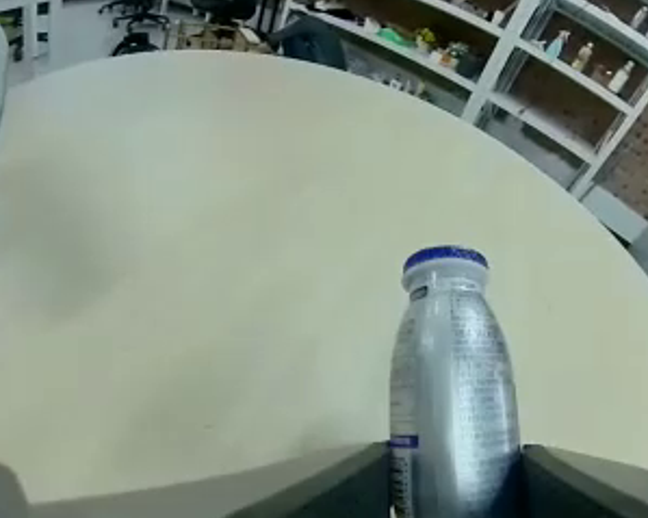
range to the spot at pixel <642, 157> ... 1759 millimeters.
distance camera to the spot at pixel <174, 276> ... 225 millimeters.
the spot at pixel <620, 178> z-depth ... 1951 millimeters.
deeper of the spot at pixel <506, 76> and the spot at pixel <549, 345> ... The spot at pixel <506, 76>.
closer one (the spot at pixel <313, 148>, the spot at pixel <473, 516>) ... The spot at pixel <473, 516>.
